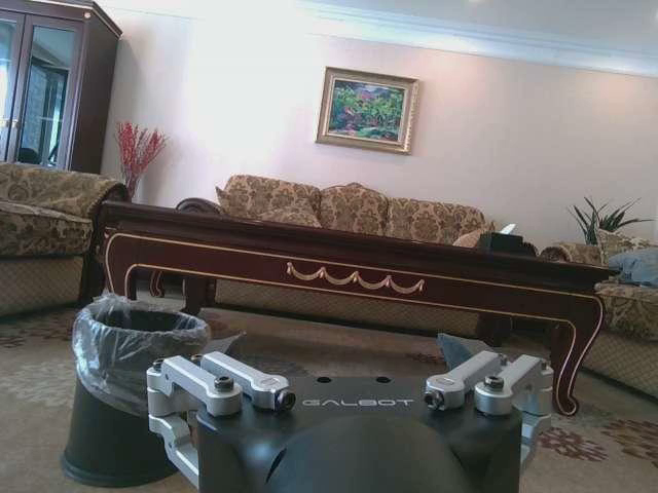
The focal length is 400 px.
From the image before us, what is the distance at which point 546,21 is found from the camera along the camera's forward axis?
3215 millimetres

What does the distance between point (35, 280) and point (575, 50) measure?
4.202 metres

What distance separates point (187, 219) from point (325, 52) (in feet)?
8.822

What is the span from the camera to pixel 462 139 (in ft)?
11.241

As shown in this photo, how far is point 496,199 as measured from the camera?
11.225ft

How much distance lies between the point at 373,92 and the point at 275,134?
0.907 metres

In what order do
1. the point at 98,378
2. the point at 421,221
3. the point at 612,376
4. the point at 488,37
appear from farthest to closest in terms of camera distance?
1. the point at 488,37
2. the point at 421,221
3. the point at 612,376
4. the point at 98,378

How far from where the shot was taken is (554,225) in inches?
134.45

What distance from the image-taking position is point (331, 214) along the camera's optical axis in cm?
311.4

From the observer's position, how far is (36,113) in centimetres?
309.5

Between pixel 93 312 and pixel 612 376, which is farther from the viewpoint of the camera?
pixel 612 376

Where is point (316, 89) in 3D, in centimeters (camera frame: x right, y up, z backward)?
(-7.2, 135.8, -342.4)

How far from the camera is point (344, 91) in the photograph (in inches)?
134.48

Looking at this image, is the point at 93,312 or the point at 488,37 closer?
the point at 93,312

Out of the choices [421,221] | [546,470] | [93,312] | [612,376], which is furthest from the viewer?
[421,221]

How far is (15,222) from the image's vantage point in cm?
139.3

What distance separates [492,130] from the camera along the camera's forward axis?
342.7cm

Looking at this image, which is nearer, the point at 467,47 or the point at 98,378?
the point at 98,378

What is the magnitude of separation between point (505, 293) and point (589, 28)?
10.231 ft

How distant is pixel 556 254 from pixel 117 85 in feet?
11.783

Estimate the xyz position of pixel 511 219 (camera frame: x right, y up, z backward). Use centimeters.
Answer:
(156.5, 25.2, -336.9)

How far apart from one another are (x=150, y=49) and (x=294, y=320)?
2696 millimetres

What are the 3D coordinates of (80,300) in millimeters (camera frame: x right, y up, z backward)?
(-1172, -246, -1924)
